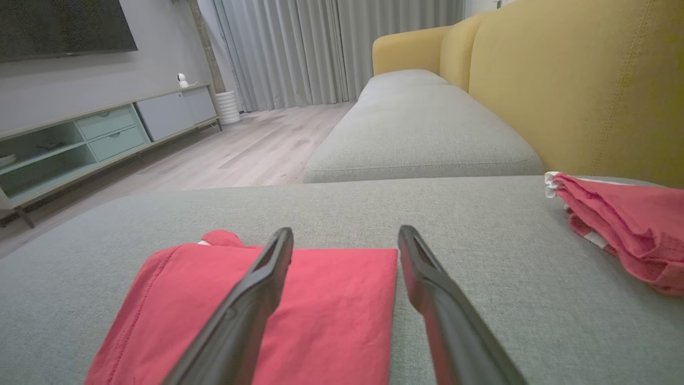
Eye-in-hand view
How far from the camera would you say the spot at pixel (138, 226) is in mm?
About 395 mm.
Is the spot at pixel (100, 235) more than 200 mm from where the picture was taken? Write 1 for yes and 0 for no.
1
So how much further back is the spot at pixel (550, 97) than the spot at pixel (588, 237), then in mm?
About 328 mm.
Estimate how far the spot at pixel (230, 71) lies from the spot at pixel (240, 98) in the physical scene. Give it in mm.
About 367 mm.
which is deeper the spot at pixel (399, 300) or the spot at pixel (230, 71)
The spot at pixel (230, 71).
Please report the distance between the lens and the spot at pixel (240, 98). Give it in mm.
About 3856 mm.
